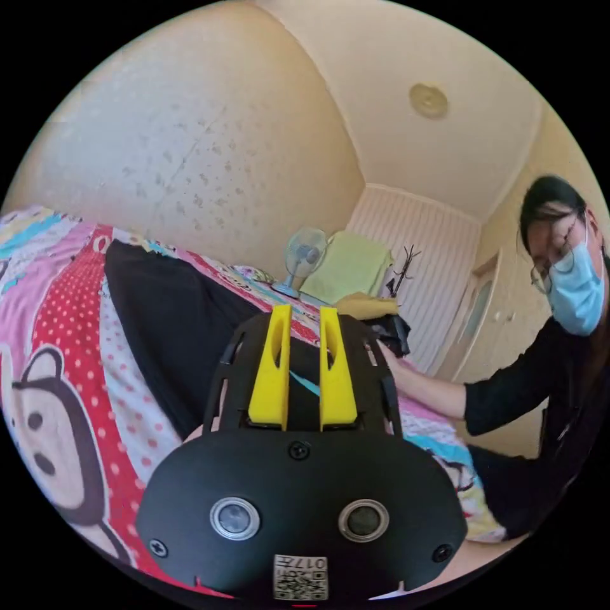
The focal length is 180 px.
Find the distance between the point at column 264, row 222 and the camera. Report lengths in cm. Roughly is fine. Approx. 156 cm.
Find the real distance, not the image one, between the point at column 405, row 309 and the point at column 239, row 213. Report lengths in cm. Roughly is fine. Approx. 244 cm.
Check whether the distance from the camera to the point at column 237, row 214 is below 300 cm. Yes.
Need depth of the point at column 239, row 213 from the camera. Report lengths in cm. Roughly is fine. Approx. 132 cm.
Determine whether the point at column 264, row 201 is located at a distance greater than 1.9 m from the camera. No.
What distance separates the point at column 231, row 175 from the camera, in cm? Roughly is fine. Approx. 107 cm.
